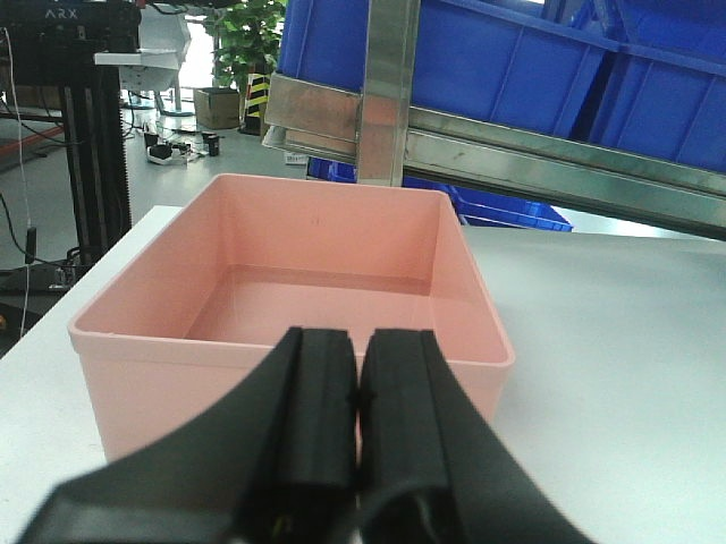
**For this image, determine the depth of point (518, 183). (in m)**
About 0.769 meters from the camera.

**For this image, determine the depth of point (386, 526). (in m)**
About 0.072 meters from the camera.

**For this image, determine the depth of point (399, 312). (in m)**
About 0.527 meters from the camera.

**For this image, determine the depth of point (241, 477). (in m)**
About 0.065 meters from the camera.

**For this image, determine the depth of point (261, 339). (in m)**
About 0.467 meters from the camera.

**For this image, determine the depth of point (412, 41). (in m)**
About 0.675 meters from the camera.

